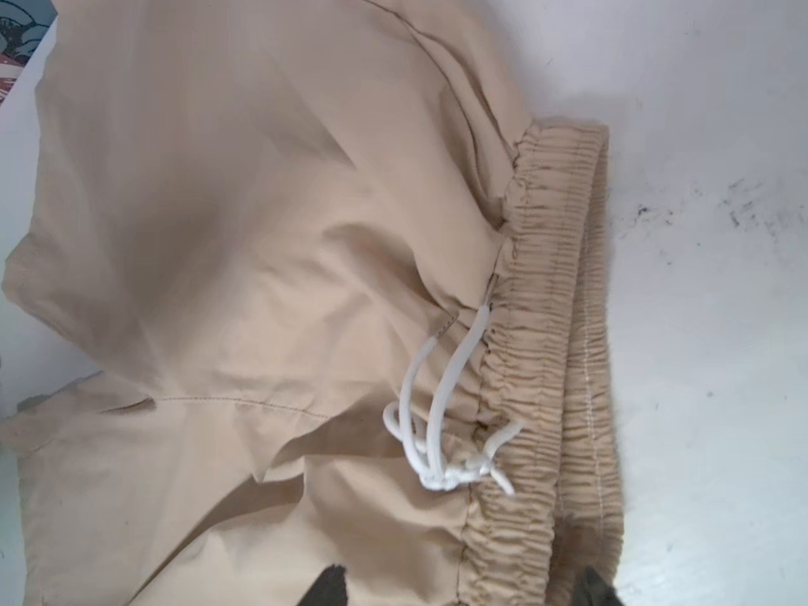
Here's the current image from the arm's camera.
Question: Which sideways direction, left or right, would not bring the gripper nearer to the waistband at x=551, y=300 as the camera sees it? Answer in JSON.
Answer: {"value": "left"}

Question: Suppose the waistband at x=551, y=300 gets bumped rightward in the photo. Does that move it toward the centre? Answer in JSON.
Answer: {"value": "no"}

